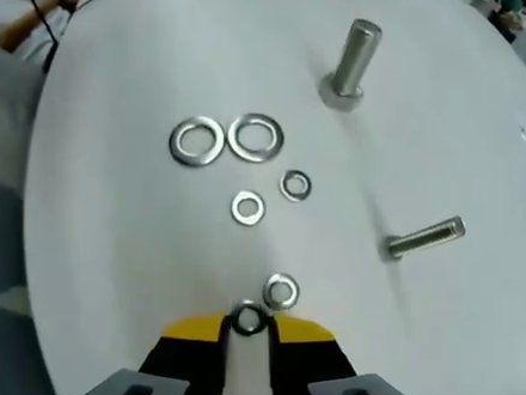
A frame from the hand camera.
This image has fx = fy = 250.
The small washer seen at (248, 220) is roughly 18 mm across.
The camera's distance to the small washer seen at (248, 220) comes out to 136 mm.
